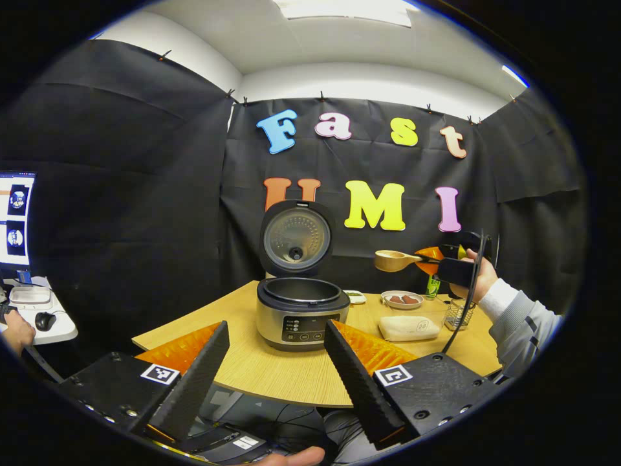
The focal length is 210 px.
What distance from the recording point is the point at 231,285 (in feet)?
3.732

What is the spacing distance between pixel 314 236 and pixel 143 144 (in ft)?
2.891

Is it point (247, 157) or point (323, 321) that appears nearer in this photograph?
point (323, 321)

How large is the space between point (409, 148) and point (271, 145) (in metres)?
0.878

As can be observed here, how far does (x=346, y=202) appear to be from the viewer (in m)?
1.144

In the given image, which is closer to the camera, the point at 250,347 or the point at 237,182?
the point at 250,347

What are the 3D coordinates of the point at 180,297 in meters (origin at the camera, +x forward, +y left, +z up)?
(0.886, 0.678, -0.393)

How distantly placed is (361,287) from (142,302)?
1.146m

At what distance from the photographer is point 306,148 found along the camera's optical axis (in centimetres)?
116.3

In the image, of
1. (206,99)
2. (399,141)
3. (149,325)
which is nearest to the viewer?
(149,325)

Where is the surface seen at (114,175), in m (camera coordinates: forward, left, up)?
(0.516, 0.785, 0.280)

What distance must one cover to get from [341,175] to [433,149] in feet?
2.231

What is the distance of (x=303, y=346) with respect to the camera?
404mm

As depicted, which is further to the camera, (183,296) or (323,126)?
(323,126)

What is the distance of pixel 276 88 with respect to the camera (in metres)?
1.213

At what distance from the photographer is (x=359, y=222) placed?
113.2 cm

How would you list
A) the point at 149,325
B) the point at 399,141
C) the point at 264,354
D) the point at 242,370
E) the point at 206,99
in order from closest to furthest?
the point at 242,370, the point at 264,354, the point at 149,325, the point at 206,99, the point at 399,141

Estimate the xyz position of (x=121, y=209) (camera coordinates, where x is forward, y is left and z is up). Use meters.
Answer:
(0.584, 0.777, 0.119)

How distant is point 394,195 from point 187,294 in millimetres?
1323

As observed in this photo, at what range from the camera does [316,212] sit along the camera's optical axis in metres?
0.588

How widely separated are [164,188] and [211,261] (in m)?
0.551

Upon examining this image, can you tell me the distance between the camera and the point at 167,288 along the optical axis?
81.7cm

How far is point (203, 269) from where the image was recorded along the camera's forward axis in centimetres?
103.1
